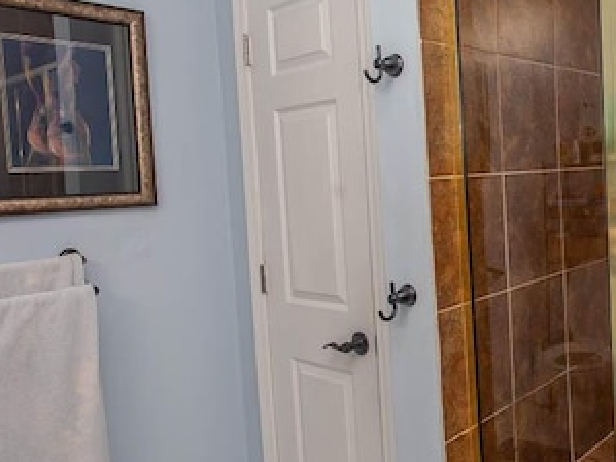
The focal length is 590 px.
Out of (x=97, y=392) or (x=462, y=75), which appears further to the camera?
(x=97, y=392)

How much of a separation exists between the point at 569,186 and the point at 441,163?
0.32 m

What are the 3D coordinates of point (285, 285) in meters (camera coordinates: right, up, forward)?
(-0.06, -0.18, 2.02)

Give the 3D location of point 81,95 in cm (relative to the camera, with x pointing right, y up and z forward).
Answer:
(-62, 39, 186)

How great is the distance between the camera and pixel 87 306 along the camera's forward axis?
1770 millimetres

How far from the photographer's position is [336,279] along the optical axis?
1826 mm

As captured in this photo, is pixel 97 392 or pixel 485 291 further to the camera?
pixel 97 392

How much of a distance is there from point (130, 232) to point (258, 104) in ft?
1.85

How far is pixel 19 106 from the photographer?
177 cm

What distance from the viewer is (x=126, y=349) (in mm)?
1982

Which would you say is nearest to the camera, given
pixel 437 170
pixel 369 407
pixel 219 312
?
pixel 437 170

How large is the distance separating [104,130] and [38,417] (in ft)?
2.63

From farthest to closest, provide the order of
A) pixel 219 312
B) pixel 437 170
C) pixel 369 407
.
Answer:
pixel 219 312 > pixel 369 407 > pixel 437 170

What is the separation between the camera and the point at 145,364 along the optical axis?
79.4 inches

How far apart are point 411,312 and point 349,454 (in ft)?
2.04

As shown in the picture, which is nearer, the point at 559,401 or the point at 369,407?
the point at 559,401

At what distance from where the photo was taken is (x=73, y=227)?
188 centimetres

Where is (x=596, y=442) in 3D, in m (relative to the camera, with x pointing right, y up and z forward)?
(0.69, -0.51, 1.32)

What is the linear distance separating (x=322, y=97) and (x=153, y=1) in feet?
2.14

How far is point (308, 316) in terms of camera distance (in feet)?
6.37

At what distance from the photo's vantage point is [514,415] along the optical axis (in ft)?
5.01

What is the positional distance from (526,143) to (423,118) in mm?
283

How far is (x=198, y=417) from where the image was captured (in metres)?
2.13
